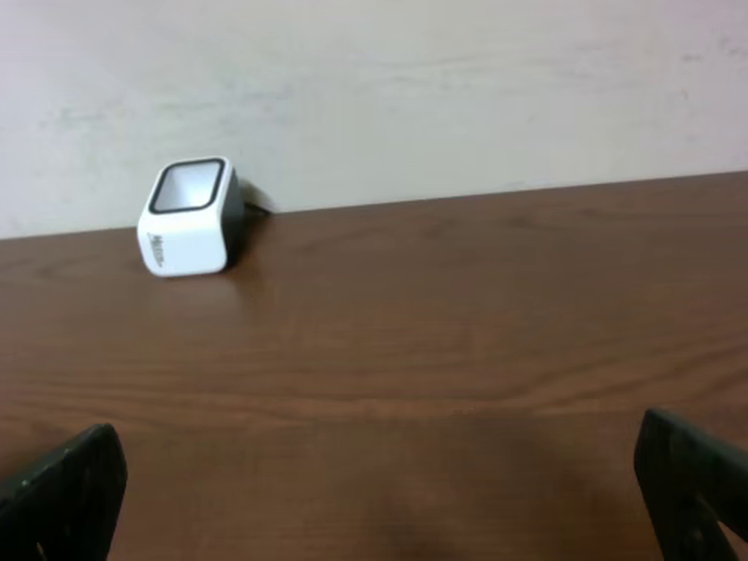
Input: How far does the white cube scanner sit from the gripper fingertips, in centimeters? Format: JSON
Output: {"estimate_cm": 42.3}
